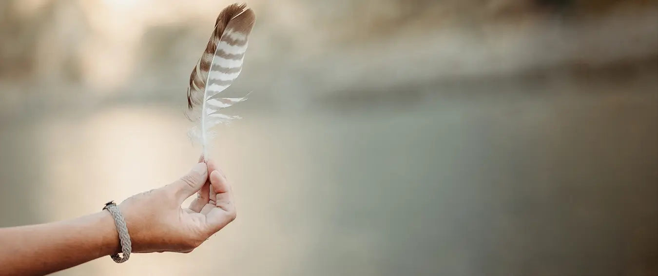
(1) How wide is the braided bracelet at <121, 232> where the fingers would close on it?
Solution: 0.9 cm
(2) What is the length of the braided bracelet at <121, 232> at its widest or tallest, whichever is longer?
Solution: 6.4 cm
